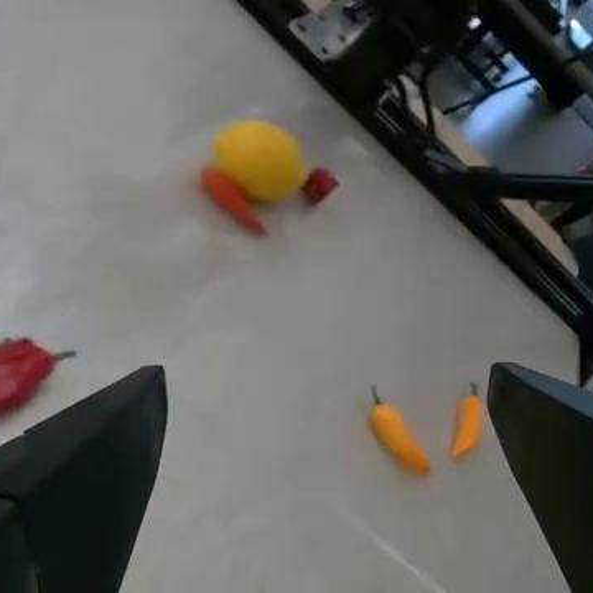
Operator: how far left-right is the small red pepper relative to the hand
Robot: 12.0 cm left to line up with the small red pepper.
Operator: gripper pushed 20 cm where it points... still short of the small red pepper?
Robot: nope
